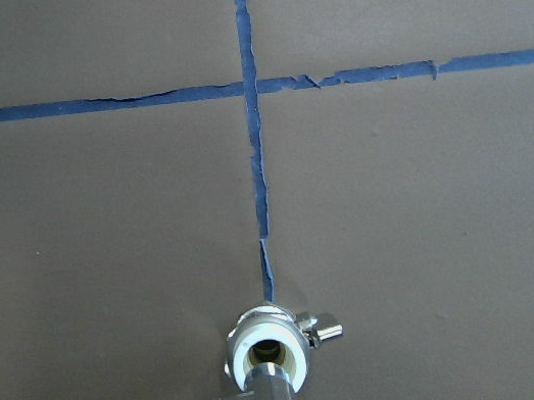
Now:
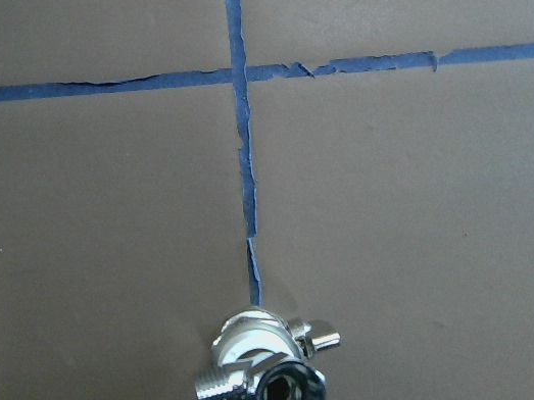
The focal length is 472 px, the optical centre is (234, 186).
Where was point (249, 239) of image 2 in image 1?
[262, 240]
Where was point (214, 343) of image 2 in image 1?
[230, 335]
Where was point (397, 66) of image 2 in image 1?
[399, 76]
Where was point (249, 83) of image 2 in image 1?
[260, 95]
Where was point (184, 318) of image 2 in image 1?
[203, 313]
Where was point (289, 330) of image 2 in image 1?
[297, 323]
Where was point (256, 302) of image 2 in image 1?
[269, 298]
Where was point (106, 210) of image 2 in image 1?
[131, 215]
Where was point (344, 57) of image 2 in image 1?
[348, 68]
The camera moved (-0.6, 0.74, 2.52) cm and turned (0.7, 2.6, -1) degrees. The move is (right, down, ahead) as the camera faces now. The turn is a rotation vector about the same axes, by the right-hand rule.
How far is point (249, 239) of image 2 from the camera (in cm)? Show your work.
In image 1: (262, 240)
Lens distortion: small
Corrected for the turn = (262, 240) rotated by (-0.7, -2.6, 1) degrees = (240, 246)
Shift in x = 240 - 249 = -9 px, too small to triangulate
Depth by eye ≈ 29.3 cm
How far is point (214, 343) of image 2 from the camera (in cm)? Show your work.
In image 1: (230, 335)
Lens distortion: small
Corrected for the turn = (230, 335) rotated by (-0.7, -2.6, 1) degrees = (206, 341)
Shift in x = 206 - 214 = -8 px, too small to triangulate
Depth by eye ≈ 28.0 cm
